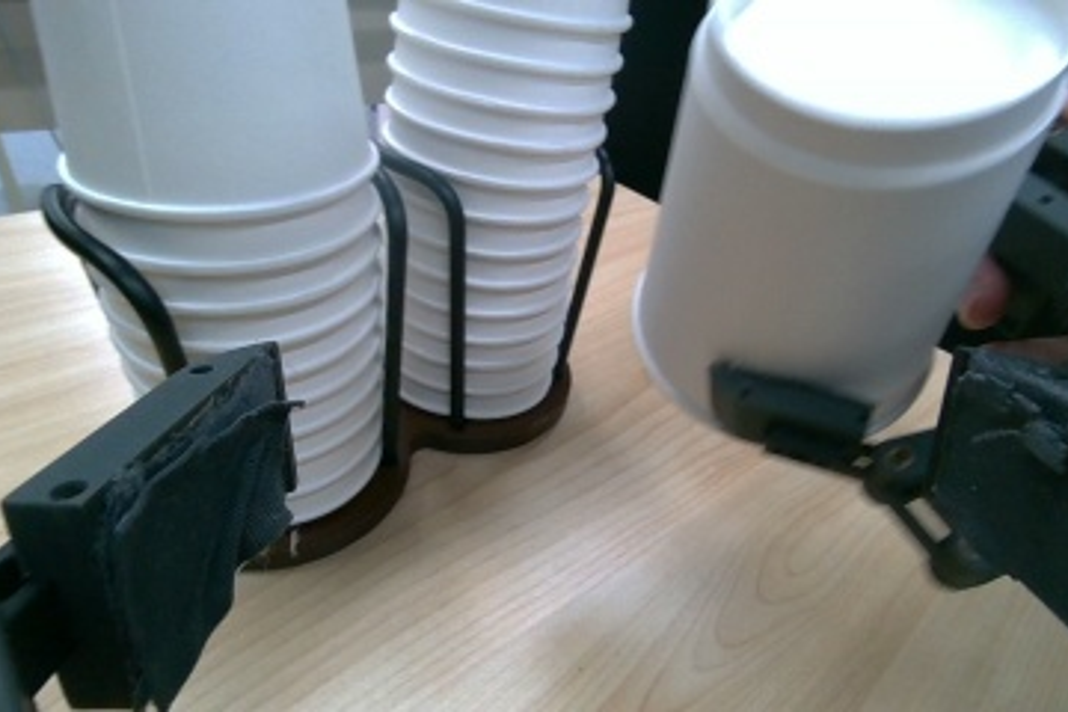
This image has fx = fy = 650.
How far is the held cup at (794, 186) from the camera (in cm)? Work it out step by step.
True size: about 7.2 cm
Edges: (672, 158), (996, 232)
Apparent size = sqrt((996 - 672)^2 + (232 - 158)^2) = 332 px
Distance = focal length * true size / apparent size = 650 * 7.2 / 332 = 14.1 cm
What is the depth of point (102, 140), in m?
0.16
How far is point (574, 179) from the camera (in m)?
0.24
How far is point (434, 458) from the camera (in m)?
0.29
